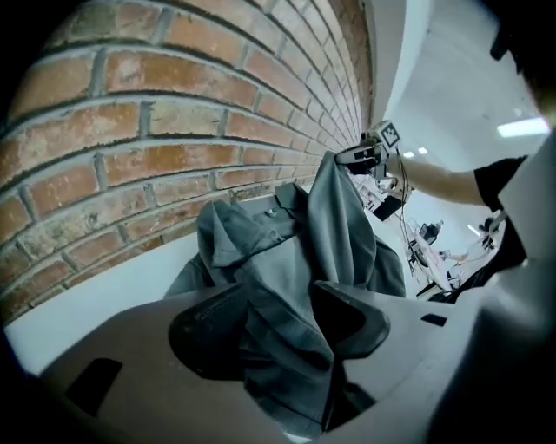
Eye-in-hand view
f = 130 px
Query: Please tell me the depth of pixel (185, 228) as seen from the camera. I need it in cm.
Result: About 26.2 centimetres.
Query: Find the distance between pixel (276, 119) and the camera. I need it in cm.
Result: Around 26.3 centimetres.
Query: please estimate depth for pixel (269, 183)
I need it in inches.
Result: Approximately 17.4 inches.
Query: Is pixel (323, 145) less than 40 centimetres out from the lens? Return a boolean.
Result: false
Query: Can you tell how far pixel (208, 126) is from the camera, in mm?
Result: Depth: 165 millimetres.
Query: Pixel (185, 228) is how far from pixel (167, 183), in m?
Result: Somewhere around 0.126 metres.
